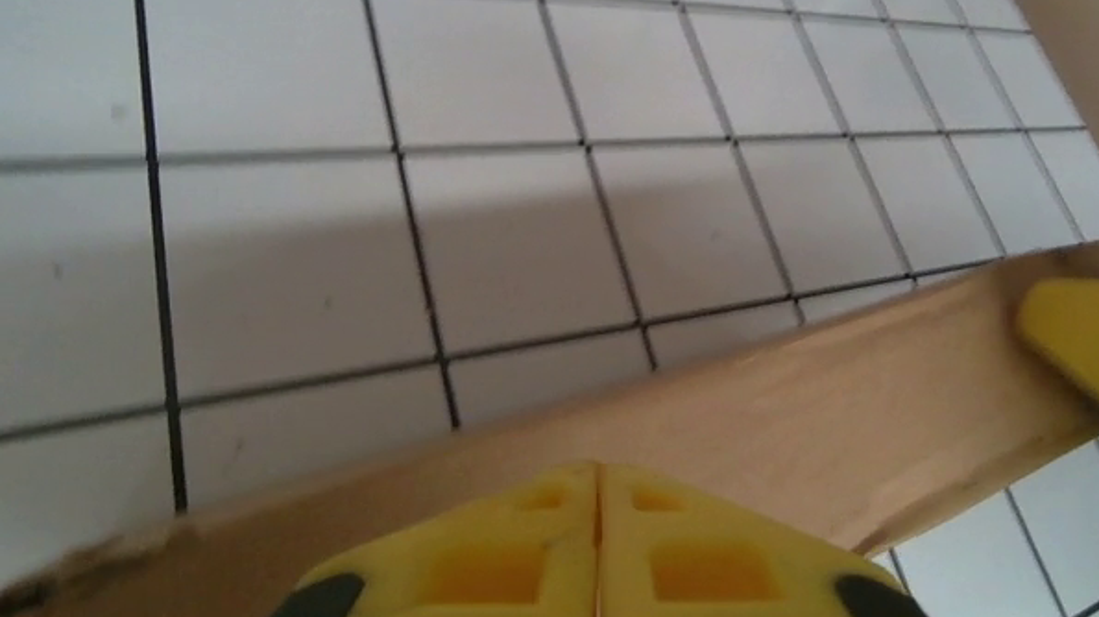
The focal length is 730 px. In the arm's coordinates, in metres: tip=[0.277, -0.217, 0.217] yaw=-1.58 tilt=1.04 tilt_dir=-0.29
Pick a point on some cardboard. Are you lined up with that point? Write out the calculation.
Cardboard: at (869, 425)
Spot straight below the gripper: (344, 588)
Error right in the image ~ 0.092 m
Error up in the image ~ 0.029 m
Image right, in the arm's axes = (cos(yaw), sin(yaw)) = (cos(-1.58), sin(-1.58)) = (-0.009, -1.000)
Image up, in the arm's axes = (-sin(yaw), cos(yaw)) = (1.000, -0.009)
Move = error right * image right + error up * image up = 0.092 * (-0.009, -1.000) + 0.029 * (1.000, -0.009) = (0.028, -0.092) m
New position = tip + move = (0.277, -0.217) + (0.028, -0.092) = (0.305, -0.309) m
Distance to move = sqrt(0.028**2 + (-0.092)**2) = 0.096 m
Lined up (within 0.02 m)? 0.096 >= 0.02, so no
